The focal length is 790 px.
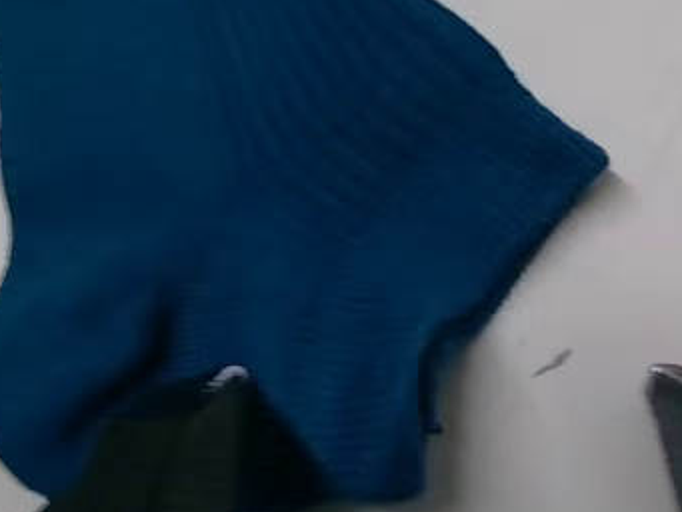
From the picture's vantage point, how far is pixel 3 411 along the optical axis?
118 mm

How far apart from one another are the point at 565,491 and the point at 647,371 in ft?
0.063

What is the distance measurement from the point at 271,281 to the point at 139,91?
0.050m

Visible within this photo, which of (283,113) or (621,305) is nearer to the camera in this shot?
(621,305)

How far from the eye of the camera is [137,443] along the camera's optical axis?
0.250 ft

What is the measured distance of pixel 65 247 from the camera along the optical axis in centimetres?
13.1

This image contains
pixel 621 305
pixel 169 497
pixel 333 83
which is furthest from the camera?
pixel 333 83

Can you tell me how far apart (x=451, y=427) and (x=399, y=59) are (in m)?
0.056

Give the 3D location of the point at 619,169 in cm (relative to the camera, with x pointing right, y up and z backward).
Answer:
(4.0, 1.2, -11.1)

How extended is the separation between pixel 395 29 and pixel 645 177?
0.045m

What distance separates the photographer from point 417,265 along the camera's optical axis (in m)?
0.107

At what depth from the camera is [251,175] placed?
12.7cm

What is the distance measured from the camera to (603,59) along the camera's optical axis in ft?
0.390

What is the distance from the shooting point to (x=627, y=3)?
0.122 meters

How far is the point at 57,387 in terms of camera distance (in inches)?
4.53

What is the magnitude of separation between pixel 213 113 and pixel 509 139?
0.170ft

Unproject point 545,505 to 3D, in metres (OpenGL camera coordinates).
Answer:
(0.026, -0.032, -0.096)

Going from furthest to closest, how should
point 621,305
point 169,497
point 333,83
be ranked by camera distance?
point 333,83 → point 621,305 → point 169,497

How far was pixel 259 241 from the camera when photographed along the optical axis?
120 millimetres

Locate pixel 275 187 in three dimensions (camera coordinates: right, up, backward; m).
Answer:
(-0.010, 0.011, -0.124)

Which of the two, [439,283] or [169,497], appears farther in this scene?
[439,283]

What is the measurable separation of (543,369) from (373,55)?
5.6 centimetres

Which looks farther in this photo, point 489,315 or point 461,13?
point 461,13
